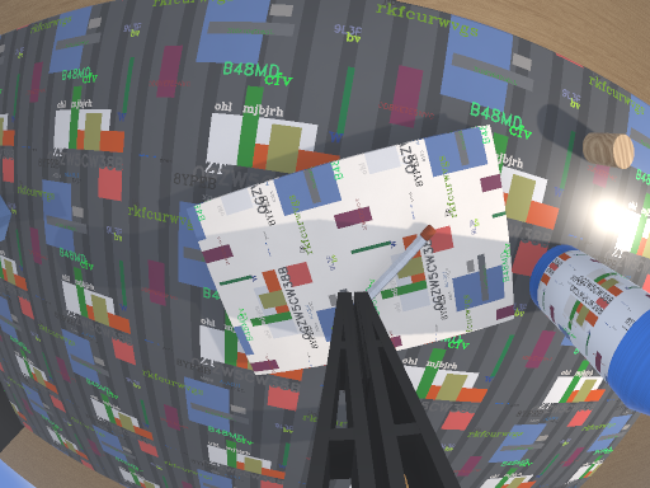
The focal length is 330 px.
Q: Using depth, how far is the bottle at (598, 318) from the book at (354, 240)? Use a full sentence.
A: In the real scene, the bottle at (598, 318) and the book at (354, 240) are separated by 16.5 cm, point to point.
Q: For my depth test, please say which of the bottle at (598, 318) and the spot at (226, 428) is the farther object. Use a full sentence.
A: In terms of distance to the camera, between the bottle at (598, 318) and the spot at (226, 428) the larger belongs to the spot at (226, 428).
Q: Along the viewing direction, how far away is the pencil at (401, 261)? Use a full sentence.
A: The range from the camera to the pencil at (401, 261) is 21.1 cm.
Q: Is the cylinder at (608, 149) in front of the spot at (85, 121), as seen from the camera? Yes or no?
A: Yes
Q: Between the spot at (252, 272) and the spot at (210, 479), which is further from where the shot was taken? Use a full sentence.
A: Comparing how far the spot at (210, 479) and the spot at (252, 272) are from the camera, the farther is the spot at (210, 479).
